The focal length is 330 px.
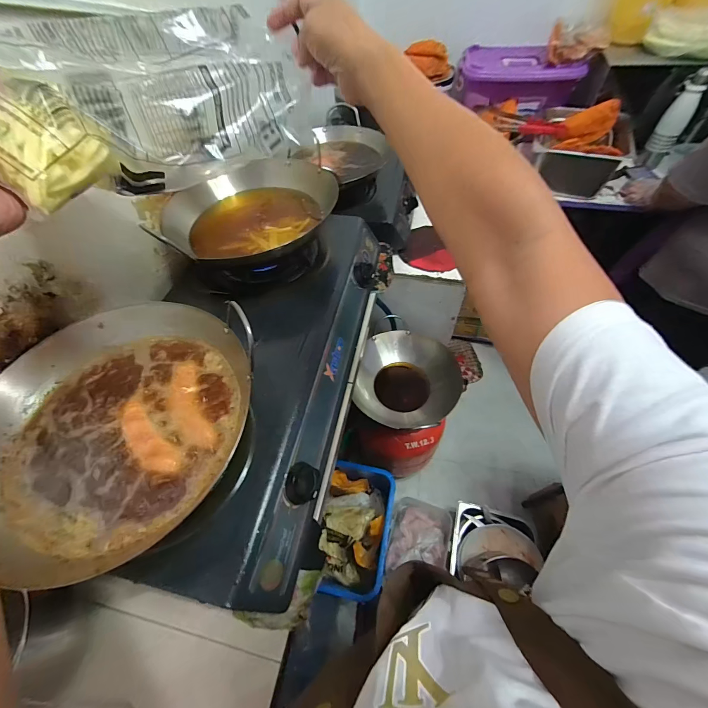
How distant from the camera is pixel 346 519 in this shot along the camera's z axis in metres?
1.113

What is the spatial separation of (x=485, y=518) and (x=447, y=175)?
3.923 feet

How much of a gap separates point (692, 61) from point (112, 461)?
160.2 cm

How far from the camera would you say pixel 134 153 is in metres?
0.296

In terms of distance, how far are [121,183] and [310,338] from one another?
1.044 ft

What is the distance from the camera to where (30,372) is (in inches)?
16.23

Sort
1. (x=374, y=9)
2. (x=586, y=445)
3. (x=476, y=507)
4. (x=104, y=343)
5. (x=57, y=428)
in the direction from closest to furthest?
(x=586, y=445) → (x=57, y=428) → (x=104, y=343) → (x=476, y=507) → (x=374, y=9)

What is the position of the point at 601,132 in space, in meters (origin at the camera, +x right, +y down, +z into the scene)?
(0.769, -0.688, 1.016)

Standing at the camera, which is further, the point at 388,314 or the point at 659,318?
the point at 659,318

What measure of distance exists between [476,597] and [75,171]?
1.570 ft

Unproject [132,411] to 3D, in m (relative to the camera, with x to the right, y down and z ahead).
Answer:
(-0.276, 0.071, 0.406)

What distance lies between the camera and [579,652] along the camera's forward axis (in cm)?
16.5

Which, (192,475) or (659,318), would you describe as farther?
(659,318)

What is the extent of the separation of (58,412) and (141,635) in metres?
0.299

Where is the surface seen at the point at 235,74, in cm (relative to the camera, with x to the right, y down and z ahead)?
(-11.7, -27.5, 32.2)

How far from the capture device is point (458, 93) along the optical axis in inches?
44.50

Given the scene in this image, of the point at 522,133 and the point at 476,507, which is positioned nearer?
the point at 522,133

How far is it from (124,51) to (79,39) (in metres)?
0.035

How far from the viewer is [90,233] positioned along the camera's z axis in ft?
1.631

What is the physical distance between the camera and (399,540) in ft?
3.702

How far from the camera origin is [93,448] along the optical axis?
0.383m

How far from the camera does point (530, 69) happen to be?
3.482 feet

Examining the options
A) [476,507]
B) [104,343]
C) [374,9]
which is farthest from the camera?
[374,9]
